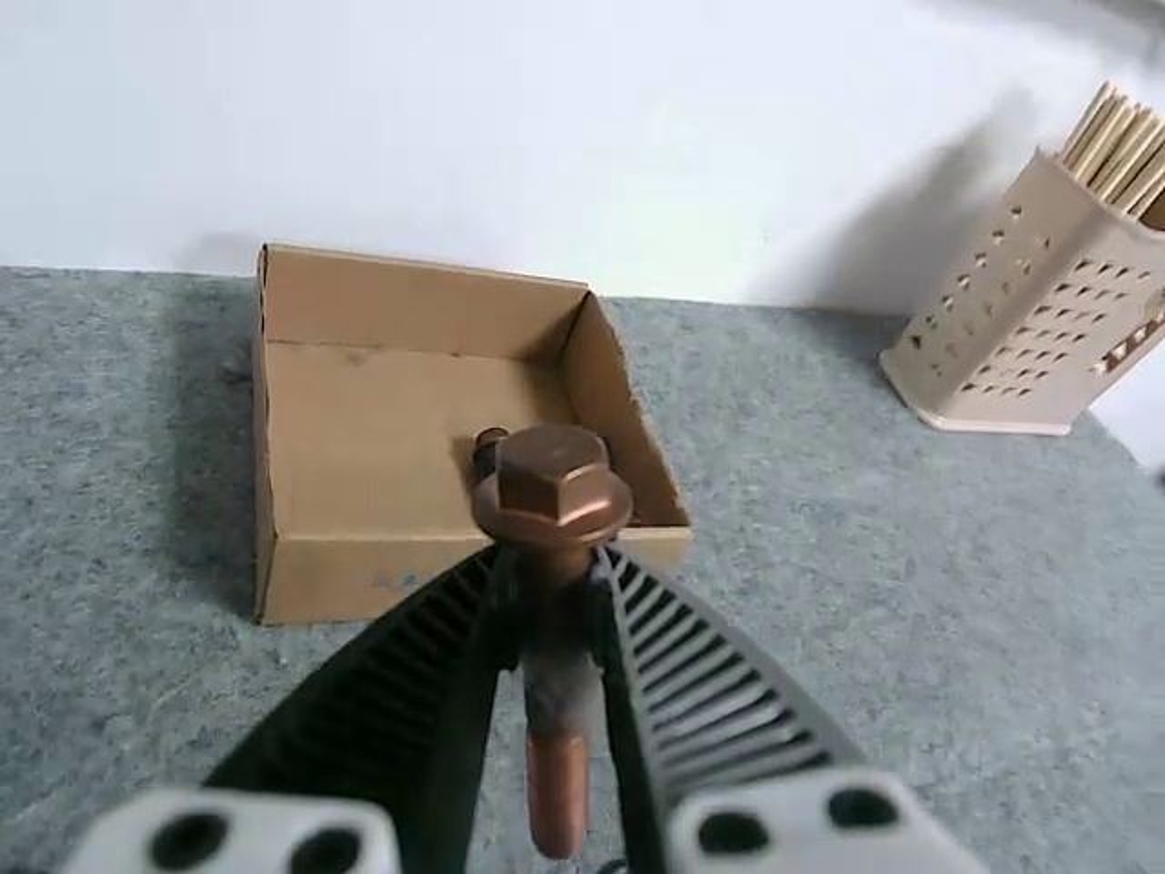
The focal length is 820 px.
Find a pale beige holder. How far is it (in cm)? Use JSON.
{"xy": [1049, 304], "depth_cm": 45.2}
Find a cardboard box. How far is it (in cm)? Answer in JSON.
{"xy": [386, 359], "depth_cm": 39.7}
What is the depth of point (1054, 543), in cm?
47.8
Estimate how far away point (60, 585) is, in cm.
27.1
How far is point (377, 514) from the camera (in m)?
0.33
